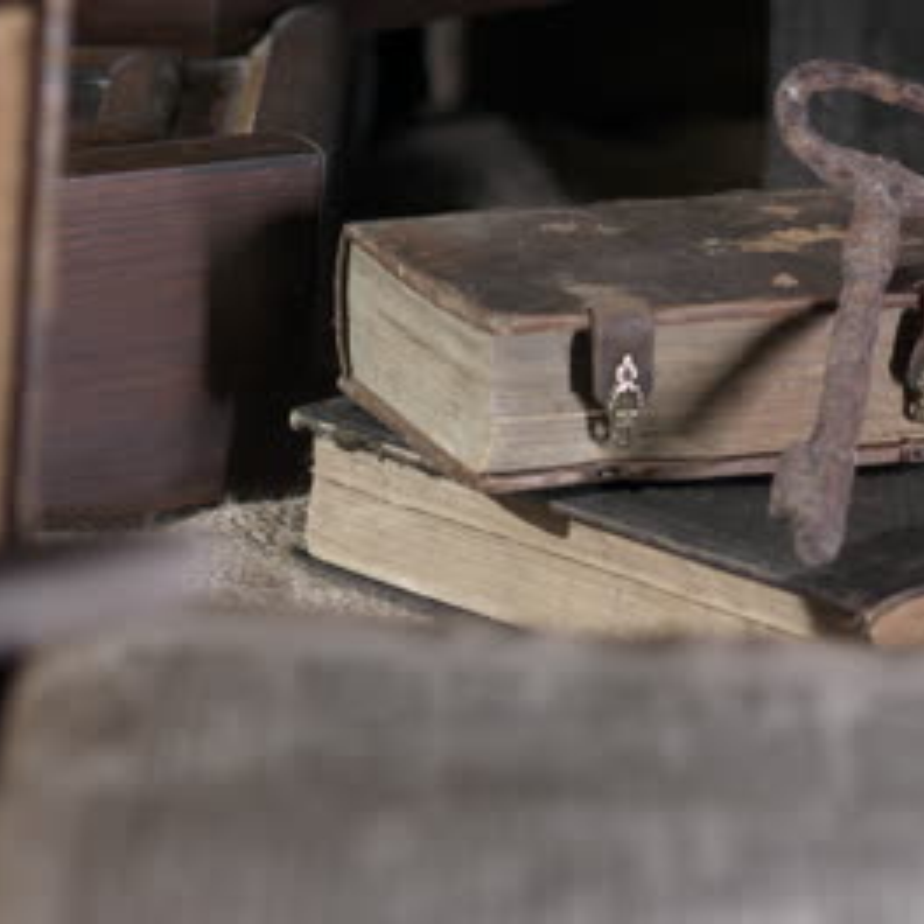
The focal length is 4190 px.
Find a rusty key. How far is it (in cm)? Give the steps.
Location: (866, 274)
Edge pixels: (806, 565), (901, 82)
Size in pixels = √((901 − 806)² + (565 − 82)²) = 492 px
Actual size ≈ 11.3 cm
Depth = focal length × actual size ÷ size in pixels = 4190 × 11.3 ÷ 492 = 96.2 cm
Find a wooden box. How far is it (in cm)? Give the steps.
Location: (173, 313)
Edge pixels: (99, 519), (243, 71)
Size in pixels = √((243 − 99)² + (519 − 71)²) = 471 px
Actual size ≈ 11.9 cm
Depth = focal length × actual size ÷ size in pixels = 4190 × 11.9 ÷ 471 = 105.9 cm
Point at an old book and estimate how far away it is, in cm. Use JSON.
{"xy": [743, 558], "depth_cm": 93.9}
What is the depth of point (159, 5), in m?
1.17
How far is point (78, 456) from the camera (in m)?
1.05
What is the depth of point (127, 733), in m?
0.67
